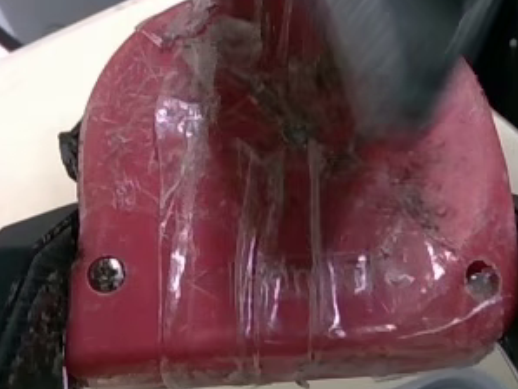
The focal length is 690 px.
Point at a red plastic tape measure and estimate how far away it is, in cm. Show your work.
Location: (292, 202)
Endpoints: (79, 194), (506, 170)
Size in the image = √((506 - 79)² + (194 - 170)²) = 428 px
True size ≈ 5.4 cm
Depth = focal length × true size / size in the image = 690 × 5.4 / 428 = 8.7 cm
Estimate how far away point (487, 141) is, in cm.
8.8
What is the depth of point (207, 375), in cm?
8.0
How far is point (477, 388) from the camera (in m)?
0.203
